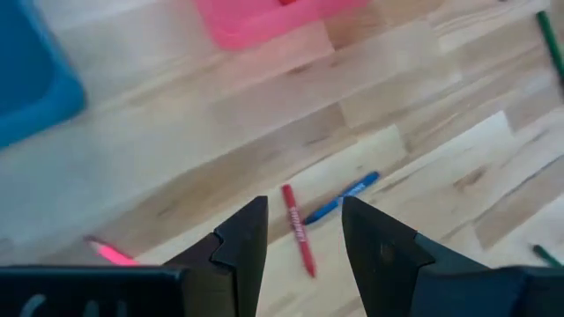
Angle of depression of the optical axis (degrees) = 75°
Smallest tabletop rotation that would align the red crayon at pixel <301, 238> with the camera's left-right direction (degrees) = 72°
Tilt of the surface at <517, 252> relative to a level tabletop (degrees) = 0°
